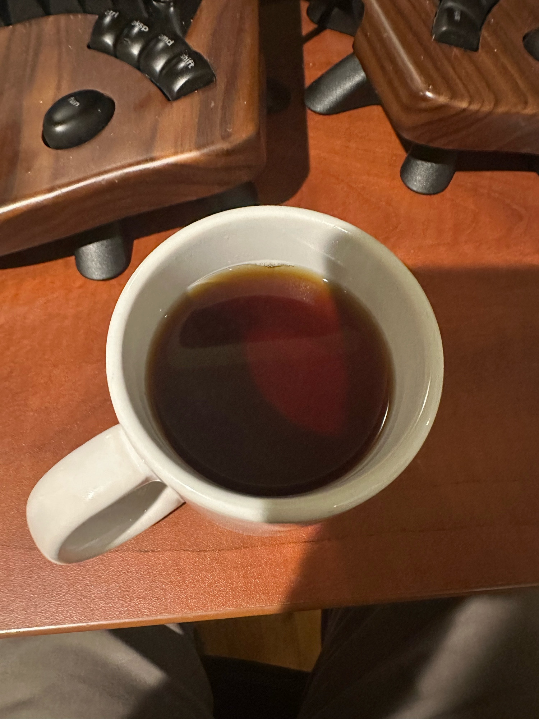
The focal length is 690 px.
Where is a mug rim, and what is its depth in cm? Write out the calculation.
Position in the image: (253, 504)
Opposite edges: (112, 314), (408, 463)
Size in pixels = sqrt((408 - 112)**2 + (463 - 314)**2) = 331 px
Actual size ~ 8.1 cm
Distance from the camera = focal length * actual size / size in pixels = 690 * 8.1 / 331 = 16.9 cm
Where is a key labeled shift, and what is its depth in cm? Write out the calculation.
Position in the image: (185, 74)
Opposite edges: (160, 87), (208, 62)
Size in pixels = sqrt((208 - 160)**2 + (87 - 62)**2) = 54 px
Actual size ~ 1.7 cm
Distance from the camera = focal length * actual size / size in pixels = 690 * 1.7 / 54 = 21.7 cm
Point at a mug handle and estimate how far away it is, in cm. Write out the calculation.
Position in the image: (96, 500)
Opposite edges: (31, 536), (151, 470)
Size in pixels = sqrt((151 - 31)**2 + (536 - 470)**2) = 137 px
Actual size ~ 3.4 cm
Distance from the camera = focal length * actual size / size in pixels = 690 * 3.4 / 137 = 17.1 cm
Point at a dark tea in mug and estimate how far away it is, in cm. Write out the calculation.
Position in the image: (269, 379)
Opposite edges: (151, 353), (388, 407)
Size in pixels = sqrt((388 - 151)**2 + (407 - 353)**2) = 243 px
Actual size ~ 7.7 cm
Distance from the camera = focal length * actual size / size in pixels = 690 * 7.7 / 243 = 21.9 cm
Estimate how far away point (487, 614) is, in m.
0.287
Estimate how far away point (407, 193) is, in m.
0.278
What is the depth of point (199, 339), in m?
0.225
